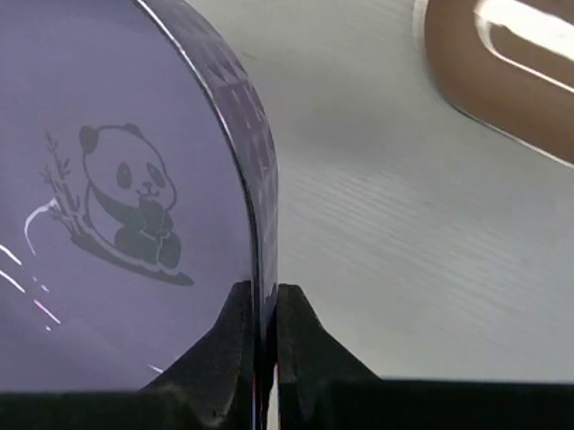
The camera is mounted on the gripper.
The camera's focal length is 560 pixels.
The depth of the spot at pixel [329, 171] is 32.8 cm.
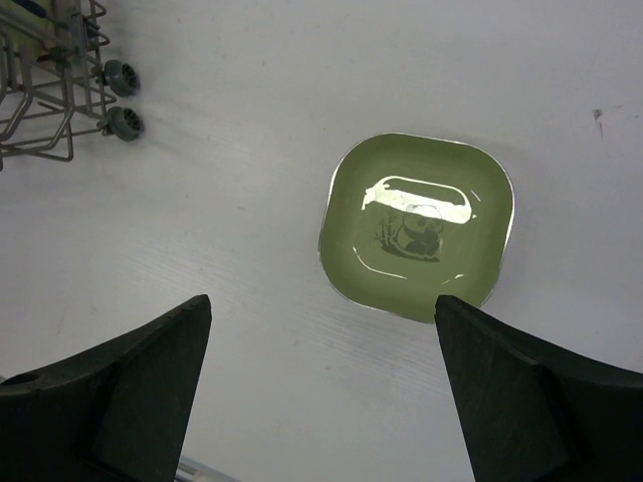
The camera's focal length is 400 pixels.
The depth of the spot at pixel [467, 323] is 11.5 cm.
